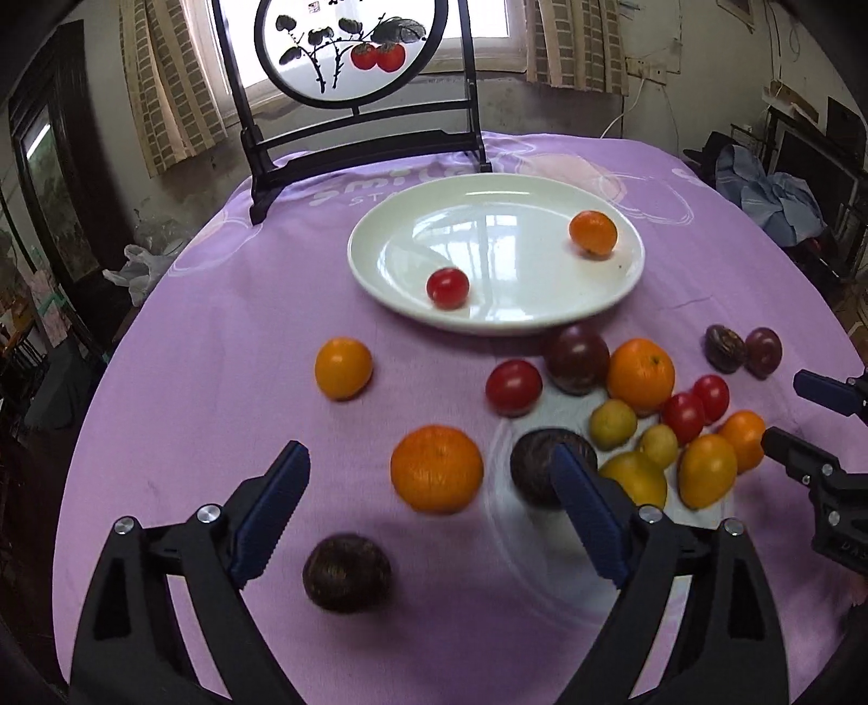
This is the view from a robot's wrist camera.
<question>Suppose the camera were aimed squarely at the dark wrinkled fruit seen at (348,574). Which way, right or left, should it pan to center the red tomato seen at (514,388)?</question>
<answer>right</answer>
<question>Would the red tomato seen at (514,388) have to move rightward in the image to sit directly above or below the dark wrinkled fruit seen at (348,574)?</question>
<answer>no</answer>
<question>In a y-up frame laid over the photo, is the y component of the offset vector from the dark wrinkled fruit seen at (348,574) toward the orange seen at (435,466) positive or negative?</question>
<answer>positive</answer>
